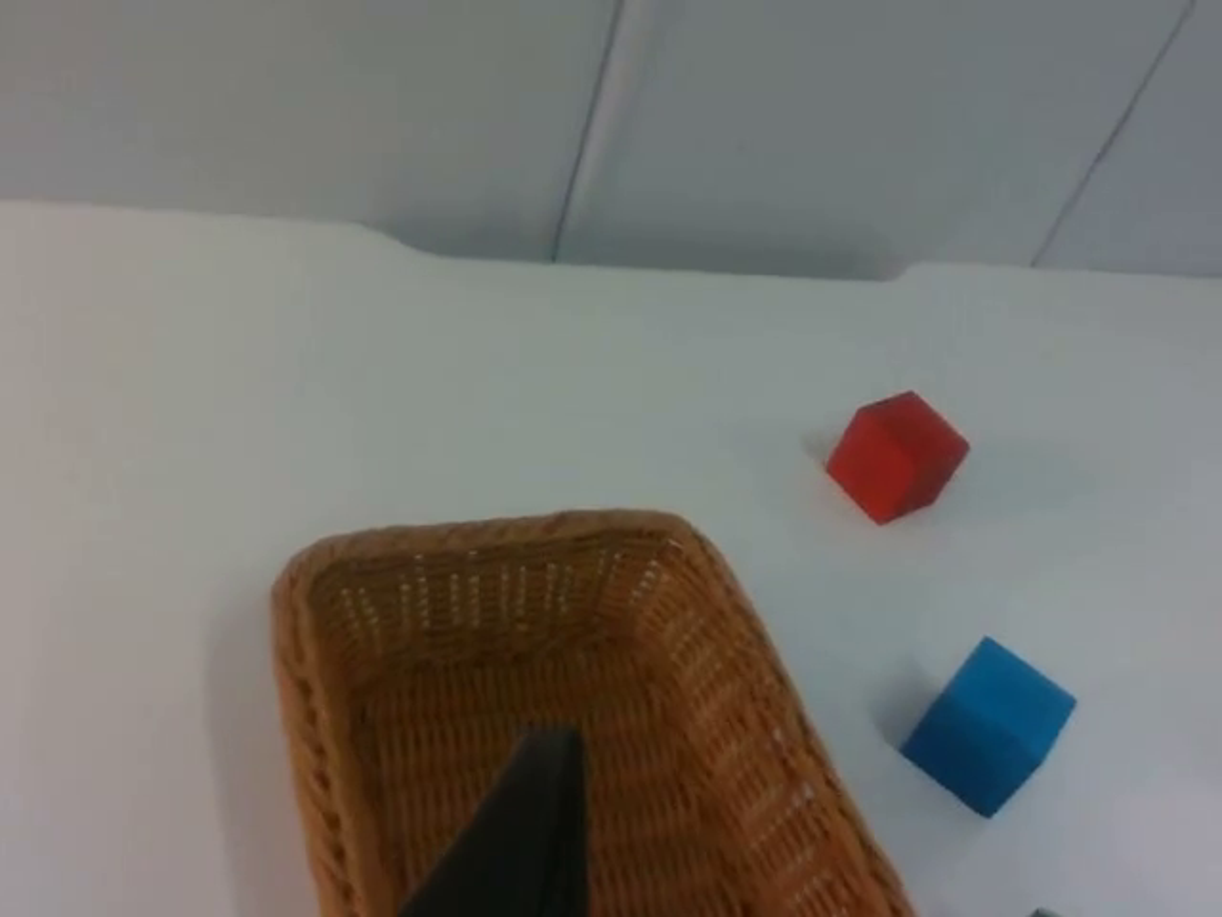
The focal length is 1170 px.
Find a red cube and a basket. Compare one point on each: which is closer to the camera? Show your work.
Red cube: at (900, 455), depth ≈ 64.1 cm
Basket: at (314, 629), depth ≈ 43.7 cm
Depths: 43.7 < 64.1
Closer: basket
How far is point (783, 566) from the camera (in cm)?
61.9
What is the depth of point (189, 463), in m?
0.56
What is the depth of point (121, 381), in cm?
57.9
